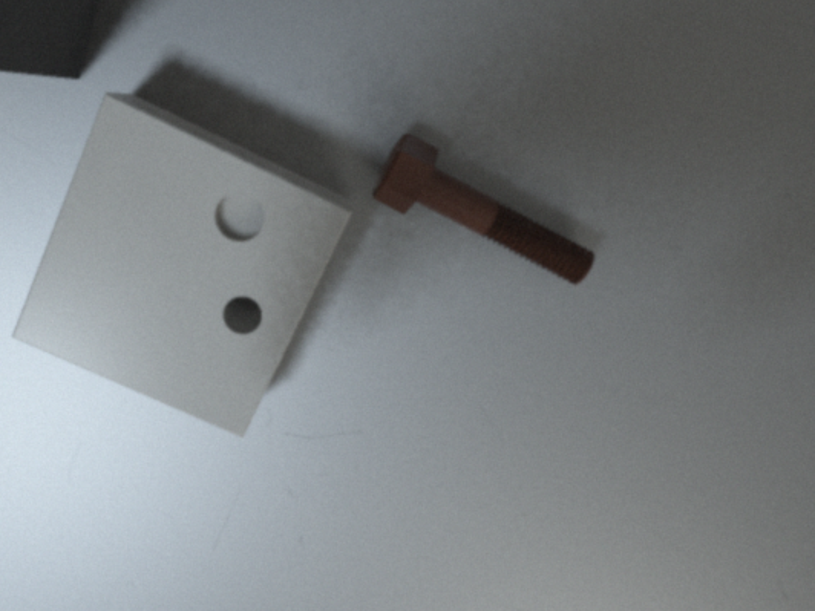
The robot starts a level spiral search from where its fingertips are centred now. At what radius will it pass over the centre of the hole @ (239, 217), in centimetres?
7.0 centimeters
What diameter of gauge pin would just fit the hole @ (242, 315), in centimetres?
0.9 centimeters
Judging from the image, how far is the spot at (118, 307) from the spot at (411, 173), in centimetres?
7.6 centimeters
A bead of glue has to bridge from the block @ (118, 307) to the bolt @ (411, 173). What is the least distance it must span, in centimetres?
0.6 centimeters
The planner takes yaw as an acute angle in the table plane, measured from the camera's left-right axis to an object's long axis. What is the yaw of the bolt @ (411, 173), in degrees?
29°
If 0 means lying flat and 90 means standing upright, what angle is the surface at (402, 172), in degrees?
1°
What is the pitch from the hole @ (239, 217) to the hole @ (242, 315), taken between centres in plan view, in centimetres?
2.3 centimeters
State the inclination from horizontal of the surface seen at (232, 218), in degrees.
0°
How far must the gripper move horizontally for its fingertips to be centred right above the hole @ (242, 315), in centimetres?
4.8 centimeters
